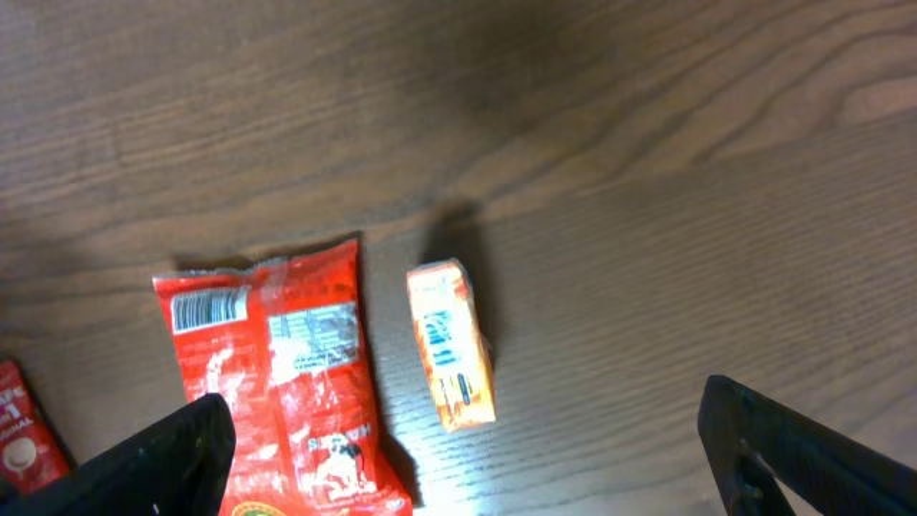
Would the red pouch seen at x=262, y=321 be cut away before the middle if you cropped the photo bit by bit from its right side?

No.

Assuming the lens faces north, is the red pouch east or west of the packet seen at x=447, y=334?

West.

